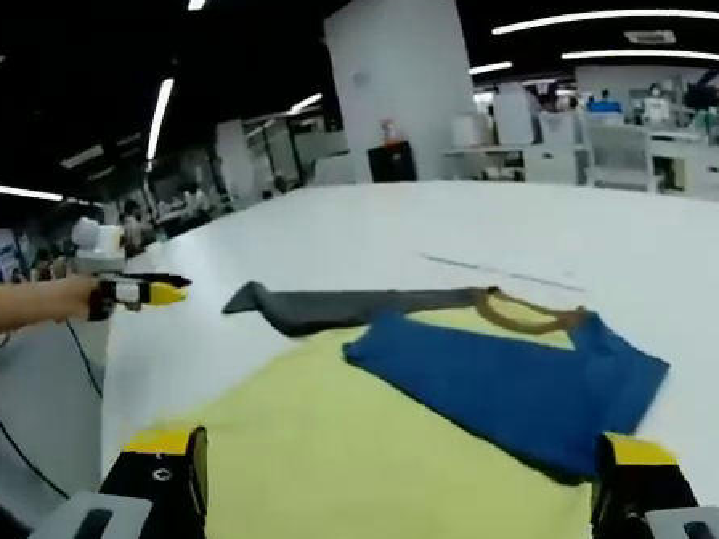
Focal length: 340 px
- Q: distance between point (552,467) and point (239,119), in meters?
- 6.29 metres
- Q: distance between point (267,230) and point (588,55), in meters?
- 6.43 metres
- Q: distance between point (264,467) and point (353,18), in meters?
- 3.70 metres
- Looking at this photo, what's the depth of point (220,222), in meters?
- 1.72 metres
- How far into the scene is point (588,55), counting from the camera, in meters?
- 4.15 metres
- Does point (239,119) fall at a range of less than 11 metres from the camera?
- yep
